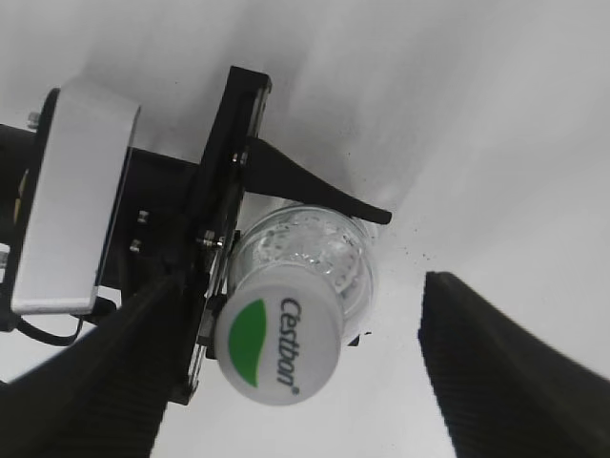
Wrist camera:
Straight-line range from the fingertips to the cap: 1.4 centimeters.
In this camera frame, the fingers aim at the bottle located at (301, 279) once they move up.
